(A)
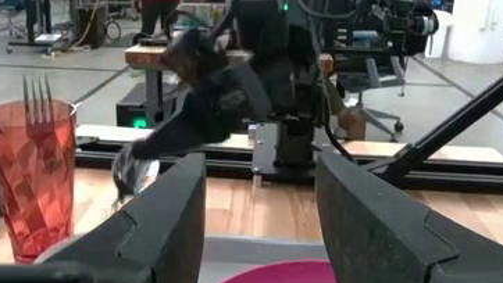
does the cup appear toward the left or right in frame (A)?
Left.
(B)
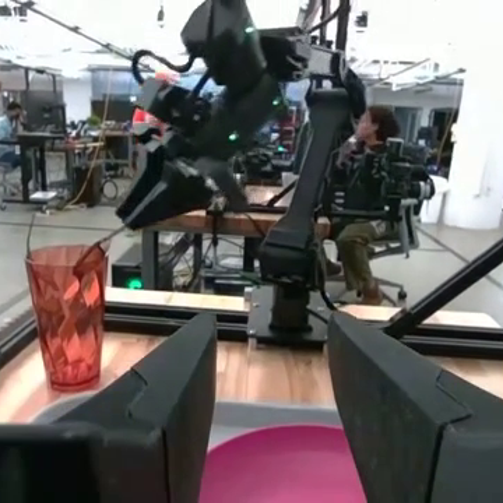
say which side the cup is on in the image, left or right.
Left.
